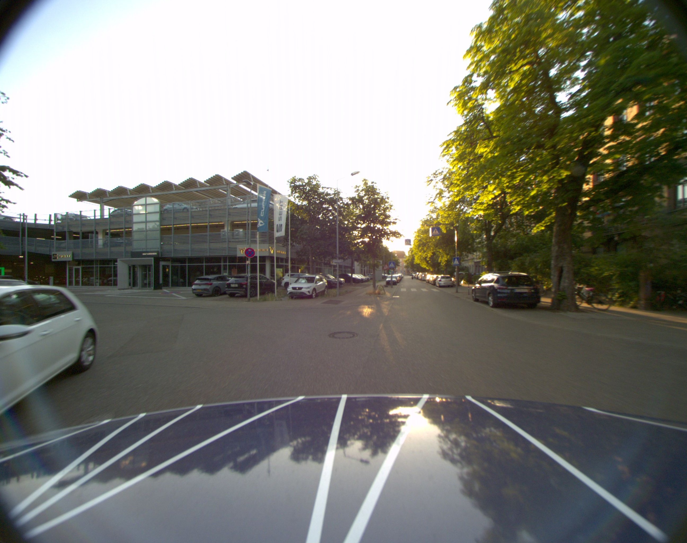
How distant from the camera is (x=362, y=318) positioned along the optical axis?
29.8 ft

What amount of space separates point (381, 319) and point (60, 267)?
2883 inches

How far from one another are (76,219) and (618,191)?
43.8 meters

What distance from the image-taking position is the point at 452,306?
12.8m

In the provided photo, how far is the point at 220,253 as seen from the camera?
2233cm

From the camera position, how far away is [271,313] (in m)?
10.9

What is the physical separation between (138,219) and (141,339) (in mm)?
24939

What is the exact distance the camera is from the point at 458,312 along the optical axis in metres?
10.6

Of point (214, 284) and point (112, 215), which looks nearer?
point (214, 284)

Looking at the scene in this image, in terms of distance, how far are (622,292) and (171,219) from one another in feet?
110

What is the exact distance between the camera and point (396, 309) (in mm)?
11765

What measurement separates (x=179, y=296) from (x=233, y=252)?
6228 mm

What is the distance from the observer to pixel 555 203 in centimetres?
1035

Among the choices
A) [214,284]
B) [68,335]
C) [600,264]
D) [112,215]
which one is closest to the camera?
[68,335]

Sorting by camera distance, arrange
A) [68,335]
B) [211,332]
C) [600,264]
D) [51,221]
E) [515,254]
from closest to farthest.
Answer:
1. [68,335]
2. [211,332]
3. [600,264]
4. [515,254]
5. [51,221]

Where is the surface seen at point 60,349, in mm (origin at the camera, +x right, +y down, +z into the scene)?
(-3910, 1037, 3315)

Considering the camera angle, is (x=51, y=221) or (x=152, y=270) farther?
(x=51, y=221)

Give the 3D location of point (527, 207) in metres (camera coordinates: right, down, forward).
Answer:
(8.28, -3.03, 10.94)

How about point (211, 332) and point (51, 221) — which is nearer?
point (211, 332)

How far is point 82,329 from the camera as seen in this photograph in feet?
13.0

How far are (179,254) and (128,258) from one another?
4389 mm

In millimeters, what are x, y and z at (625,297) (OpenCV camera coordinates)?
(12268, 1015, 10546)

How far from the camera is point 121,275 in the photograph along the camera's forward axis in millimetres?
23948
